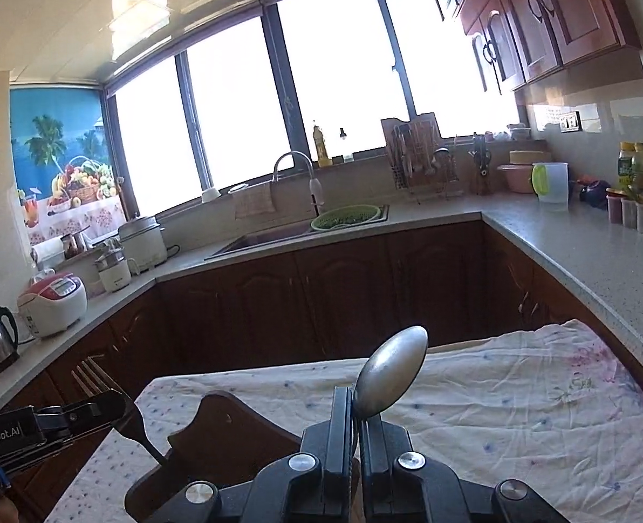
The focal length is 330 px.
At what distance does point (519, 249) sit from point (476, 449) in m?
0.630

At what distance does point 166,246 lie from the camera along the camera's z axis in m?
2.028

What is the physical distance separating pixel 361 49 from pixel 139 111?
1.571 m

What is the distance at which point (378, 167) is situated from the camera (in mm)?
1632

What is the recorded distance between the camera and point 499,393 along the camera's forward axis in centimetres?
32.8

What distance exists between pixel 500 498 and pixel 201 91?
2355 millimetres

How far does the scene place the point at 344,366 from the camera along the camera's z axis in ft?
1.531

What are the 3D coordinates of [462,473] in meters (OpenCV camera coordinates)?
(0.130, 0.194, 0.244)

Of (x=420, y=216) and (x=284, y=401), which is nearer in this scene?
(x=284, y=401)

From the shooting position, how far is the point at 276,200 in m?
1.779

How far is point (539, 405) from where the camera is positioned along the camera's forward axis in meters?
0.286

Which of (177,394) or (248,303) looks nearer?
(177,394)

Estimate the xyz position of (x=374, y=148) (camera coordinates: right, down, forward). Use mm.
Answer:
(274, -621, 1735)

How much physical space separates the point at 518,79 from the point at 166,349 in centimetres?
189.0

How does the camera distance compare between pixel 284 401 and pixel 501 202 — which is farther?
pixel 501 202

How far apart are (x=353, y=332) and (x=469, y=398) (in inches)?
39.07

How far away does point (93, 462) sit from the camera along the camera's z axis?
0.360m

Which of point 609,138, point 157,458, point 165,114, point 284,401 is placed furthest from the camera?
point 165,114

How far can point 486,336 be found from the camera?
119.9cm

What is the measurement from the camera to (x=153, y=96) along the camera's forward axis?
1.941 meters

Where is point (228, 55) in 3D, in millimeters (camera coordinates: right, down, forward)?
(-615, -1348, 1797)

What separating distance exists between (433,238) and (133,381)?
4.324 feet

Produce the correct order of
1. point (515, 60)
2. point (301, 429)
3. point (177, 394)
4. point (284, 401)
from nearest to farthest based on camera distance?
point (301, 429)
point (284, 401)
point (177, 394)
point (515, 60)
